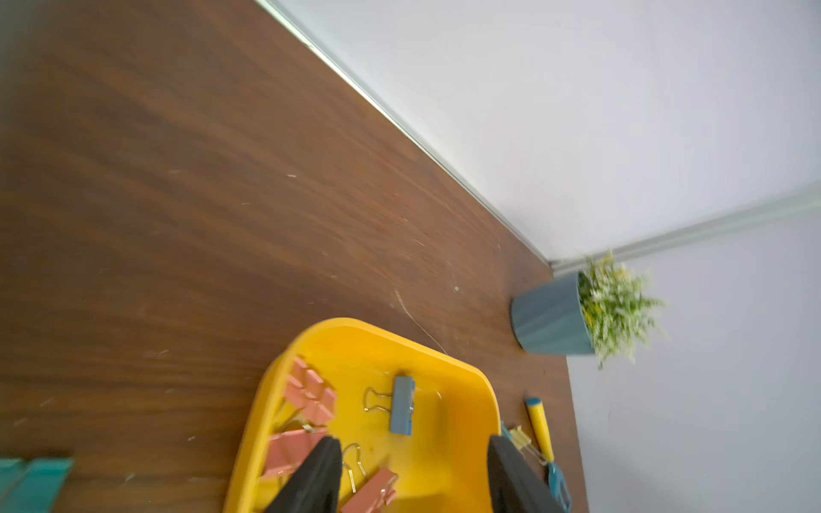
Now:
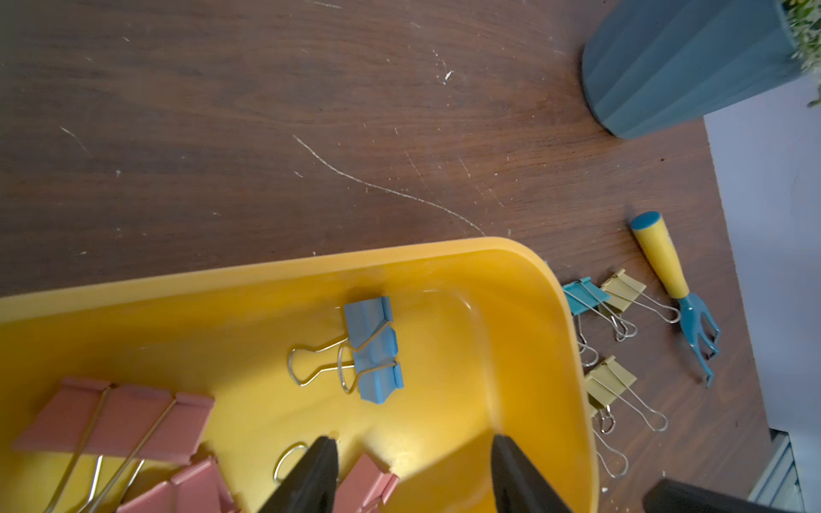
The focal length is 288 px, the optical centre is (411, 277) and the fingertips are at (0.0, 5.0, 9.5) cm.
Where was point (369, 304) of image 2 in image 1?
[408, 380]
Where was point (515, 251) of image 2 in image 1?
[481, 376]
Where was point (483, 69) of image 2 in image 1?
[470, 291]
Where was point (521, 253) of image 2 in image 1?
[483, 378]
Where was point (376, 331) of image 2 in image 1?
[406, 397]
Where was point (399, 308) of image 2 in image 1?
[418, 391]
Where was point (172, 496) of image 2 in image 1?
[307, 438]
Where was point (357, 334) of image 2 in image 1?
[397, 395]
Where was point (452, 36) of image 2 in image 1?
[461, 272]
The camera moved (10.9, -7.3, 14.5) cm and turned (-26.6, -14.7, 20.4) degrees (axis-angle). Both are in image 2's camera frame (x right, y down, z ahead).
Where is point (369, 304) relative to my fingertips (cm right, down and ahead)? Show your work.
Match in image 1: (408, 380)
Lens distortion: small
With the camera's turn undone = (408, 380) rotated by (26.6, 14.7, -20.4) degrees = (494, 227)
Disparity in x = 494 - 369 = 125 px
Pixels from centre = 494 - 411 = 83 px
Depth = (focal length * move right - pixels from centre * move ahead) / disparity = (288 * 10.9 - 83 * 14.5) / 125 = (3139.2 - 1203.5) / 125 = 1935.7 / 125 = 15.5 cm
Right of the camera ~ -2.3 cm
Down from the camera ~ 1.3 cm
From the fingertips = (right, down, depth) - fingertips = (-2.3, 1.3, 15.5) - (0.0, 5.0, 9.5) = (-2.3, -3.7, 6.0) cm
Between the fingers? no
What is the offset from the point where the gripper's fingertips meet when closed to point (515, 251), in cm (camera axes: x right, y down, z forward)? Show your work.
Match in image 1: (481, 376)
Lens distortion: small
With the camera's turn undone = (481, 376) rotated by (26.6, 14.7, -20.4) degrees = (572, 196)
Disparity in x = 572 - 515 = 57 px
Pixels from centre = 572 - 411 = 161 px
Depth = (focal length * move right - pixels from centre * move ahead) / disparity = (288 * 10.9 - 161 * 14.5) / 57 = (3139.2 - 2334.5) / 57 = 804.7 / 57 = 14.1 cm
Right of the camera = (x - centre x) * depth / focal length = (515 - 411) * 14.1 / 288 = 5.1 cm
Down from the camera = (y - centre y) * depth / focal length = (251 - 277) * 14.1 / 288 = -1.3 cm
From the fingertips = (right, down, depth) - fingertips = (5.1, -1.3, 14.1) - (0.0, 5.0, 9.5) = (5.1, -6.3, 4.6) cm
Between the fingers? no
